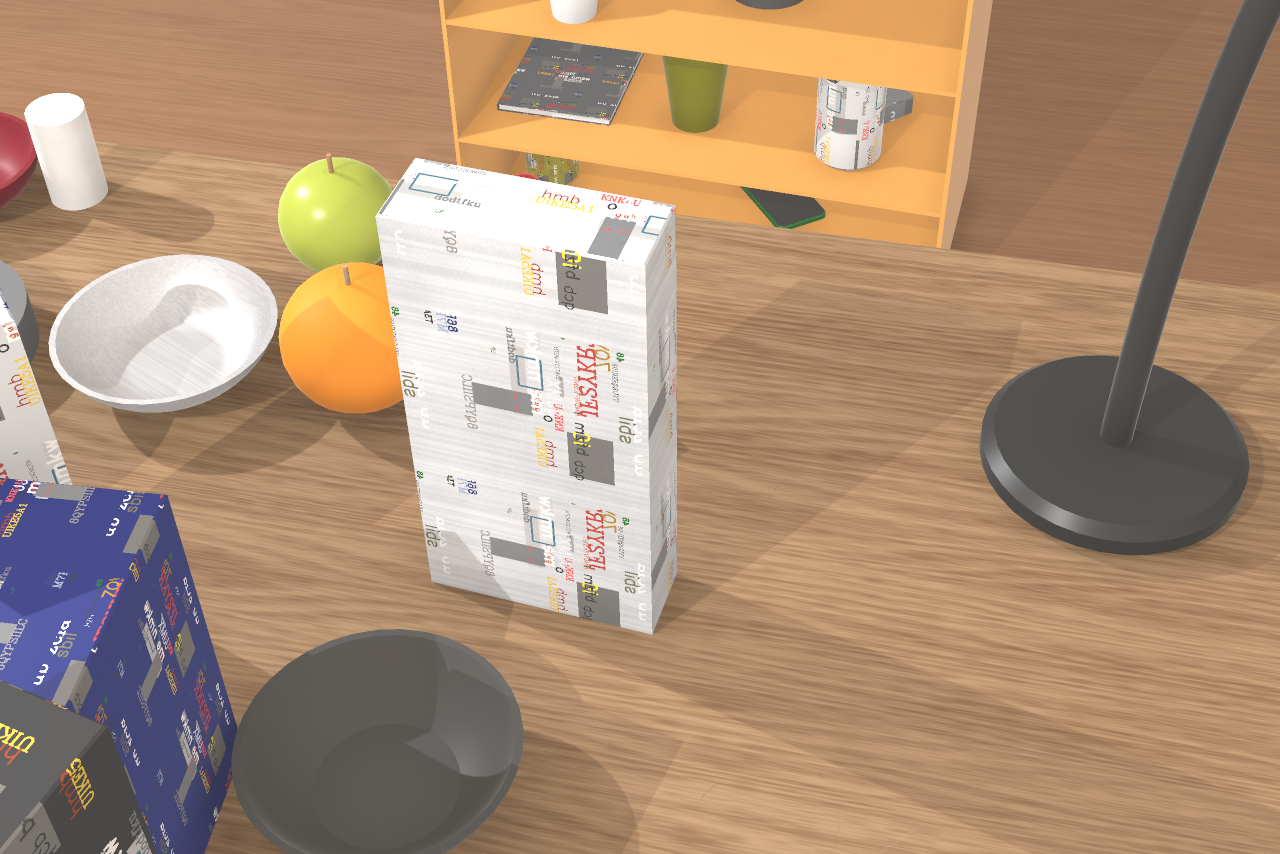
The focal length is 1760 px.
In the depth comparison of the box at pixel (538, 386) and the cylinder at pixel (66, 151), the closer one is the box.
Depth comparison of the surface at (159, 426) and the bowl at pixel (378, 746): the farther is the surface at (159, 426).
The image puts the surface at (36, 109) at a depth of 35.7 inches.
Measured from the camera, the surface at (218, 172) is 37.6 inches away.
